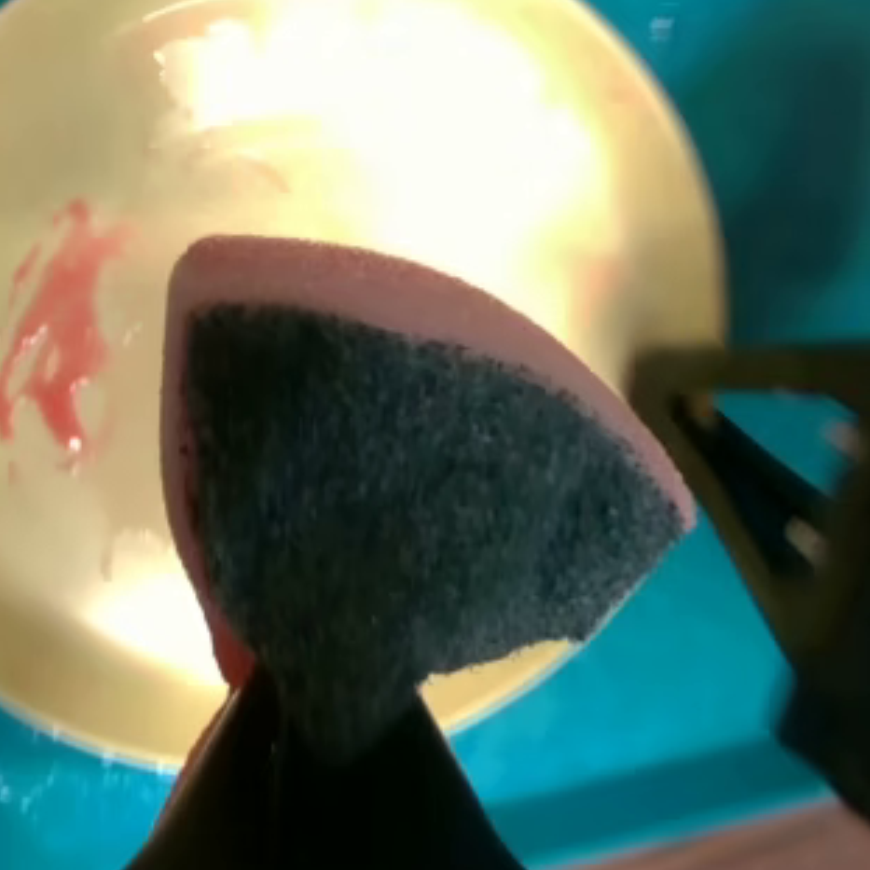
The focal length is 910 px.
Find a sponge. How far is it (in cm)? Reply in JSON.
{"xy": [429, 507], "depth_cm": 7.6}
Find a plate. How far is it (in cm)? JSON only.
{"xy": [295, 71], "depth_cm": 18.8}
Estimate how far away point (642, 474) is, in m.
0.084
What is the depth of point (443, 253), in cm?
20.7
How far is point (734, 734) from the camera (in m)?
0.280
